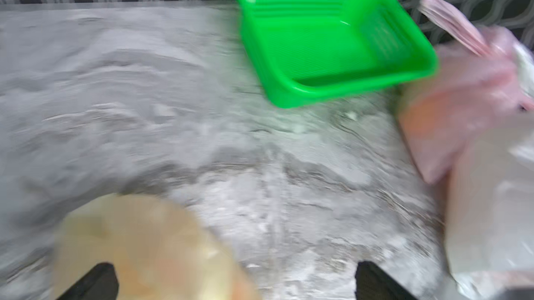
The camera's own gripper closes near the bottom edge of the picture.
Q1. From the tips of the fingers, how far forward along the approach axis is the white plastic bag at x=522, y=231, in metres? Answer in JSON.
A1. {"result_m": 0.167}

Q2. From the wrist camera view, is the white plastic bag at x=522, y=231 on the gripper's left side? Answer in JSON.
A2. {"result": false}

